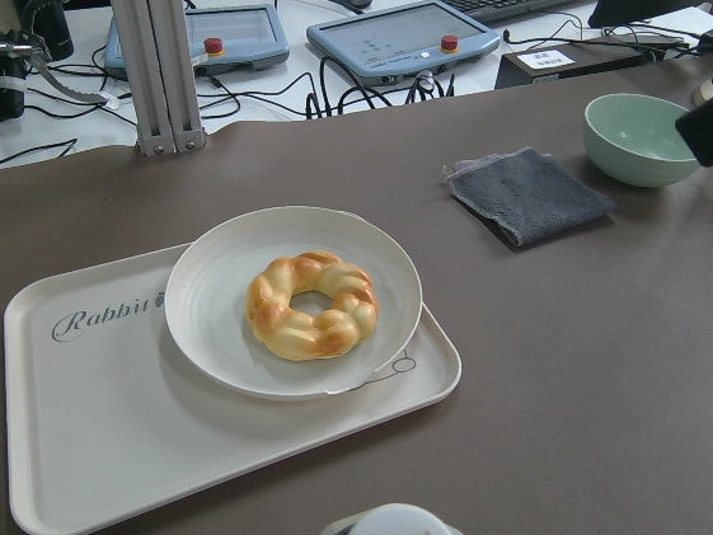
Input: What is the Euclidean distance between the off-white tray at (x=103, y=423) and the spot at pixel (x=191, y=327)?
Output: 0.090 metres.
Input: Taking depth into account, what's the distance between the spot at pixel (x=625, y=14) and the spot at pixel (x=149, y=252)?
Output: 0.768 metres.
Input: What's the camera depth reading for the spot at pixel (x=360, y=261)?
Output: 0.516 metres.
